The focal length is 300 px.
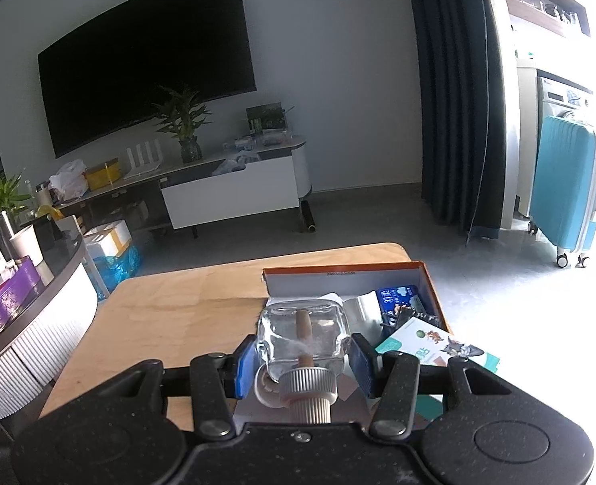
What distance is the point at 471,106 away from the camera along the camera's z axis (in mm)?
920

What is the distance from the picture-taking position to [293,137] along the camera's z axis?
4.471ft

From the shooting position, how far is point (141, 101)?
1267 mm

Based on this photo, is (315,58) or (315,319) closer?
(315,319)

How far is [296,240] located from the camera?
1.326 meters

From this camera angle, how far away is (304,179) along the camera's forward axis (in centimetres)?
130.7

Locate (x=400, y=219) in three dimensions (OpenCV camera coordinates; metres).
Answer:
(0.486, -0.114, 1.375)

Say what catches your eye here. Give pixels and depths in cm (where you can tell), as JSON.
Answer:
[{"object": "curved counter", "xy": [40, 309]}, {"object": "clear square glass bottle", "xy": [305, 333]}, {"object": "teal printed carton", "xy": [437, 345], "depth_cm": 20.6}, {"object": "orange box", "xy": [341, 279], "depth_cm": 38.4}, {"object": "turquoise suitcase", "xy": [569, 189]}, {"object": "blue packet", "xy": [399, 299]}]

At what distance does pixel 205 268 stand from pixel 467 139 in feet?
3.451

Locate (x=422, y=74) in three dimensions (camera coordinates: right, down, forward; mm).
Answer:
(589, -822, 1191)

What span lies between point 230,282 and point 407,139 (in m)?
1.359

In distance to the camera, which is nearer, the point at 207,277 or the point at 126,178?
the point at 207,277

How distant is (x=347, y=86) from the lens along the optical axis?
1.341 m

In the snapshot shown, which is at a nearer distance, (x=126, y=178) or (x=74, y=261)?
(x=74, y=261)

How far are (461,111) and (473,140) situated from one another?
132 mm

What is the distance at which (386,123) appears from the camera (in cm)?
142.5

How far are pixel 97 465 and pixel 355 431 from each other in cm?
5.3

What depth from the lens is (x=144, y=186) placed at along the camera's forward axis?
1.452 metres
